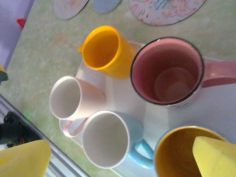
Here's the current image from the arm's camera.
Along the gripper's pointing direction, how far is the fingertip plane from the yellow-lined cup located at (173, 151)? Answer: 10.8 cm
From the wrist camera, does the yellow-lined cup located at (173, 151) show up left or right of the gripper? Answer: right
